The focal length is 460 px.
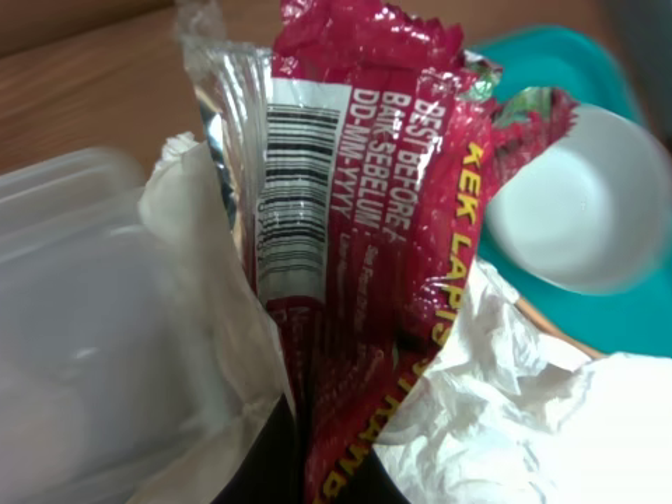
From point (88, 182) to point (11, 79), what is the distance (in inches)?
3.99

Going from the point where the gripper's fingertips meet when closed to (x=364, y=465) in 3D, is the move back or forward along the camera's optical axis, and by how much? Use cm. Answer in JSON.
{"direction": "back", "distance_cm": 3.2}

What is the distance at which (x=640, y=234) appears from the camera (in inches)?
12.23

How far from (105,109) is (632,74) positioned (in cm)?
40.2

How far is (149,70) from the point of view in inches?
13.18

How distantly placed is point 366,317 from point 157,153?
32.1cm

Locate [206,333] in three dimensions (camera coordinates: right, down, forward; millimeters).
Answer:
(-90, 56, 310)

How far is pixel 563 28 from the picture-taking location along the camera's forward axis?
0.345 metres

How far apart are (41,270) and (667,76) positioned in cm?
47.1

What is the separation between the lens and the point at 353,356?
0.050 meters

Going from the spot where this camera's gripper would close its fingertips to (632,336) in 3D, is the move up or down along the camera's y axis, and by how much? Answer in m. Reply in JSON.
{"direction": "down", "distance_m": 0.028}

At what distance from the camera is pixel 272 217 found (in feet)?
0.175

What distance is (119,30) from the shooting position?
13.19 inches

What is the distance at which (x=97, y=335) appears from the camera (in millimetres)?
312

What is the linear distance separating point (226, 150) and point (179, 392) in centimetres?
29.6

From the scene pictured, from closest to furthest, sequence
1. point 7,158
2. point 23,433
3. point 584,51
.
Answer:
point 23,433 < point 7,158 < point 584,51

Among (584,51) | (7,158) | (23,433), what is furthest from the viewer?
(584,51)

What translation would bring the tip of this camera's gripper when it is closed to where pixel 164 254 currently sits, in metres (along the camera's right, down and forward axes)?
(-0.117, -0.033, 0.224)

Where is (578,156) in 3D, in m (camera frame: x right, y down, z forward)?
(0.175, -0.069, 0.336)

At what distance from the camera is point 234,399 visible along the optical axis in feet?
1.028

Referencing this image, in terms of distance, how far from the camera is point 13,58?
32.8cm

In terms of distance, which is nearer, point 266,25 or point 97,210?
point 97,210

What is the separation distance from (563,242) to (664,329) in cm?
9.8

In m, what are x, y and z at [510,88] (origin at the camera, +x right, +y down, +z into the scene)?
(0.132, -0.124, 0.352)

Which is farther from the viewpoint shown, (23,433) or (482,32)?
(482,32)

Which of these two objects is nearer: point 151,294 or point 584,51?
point 151,294

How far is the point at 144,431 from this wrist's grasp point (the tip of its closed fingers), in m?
0.264
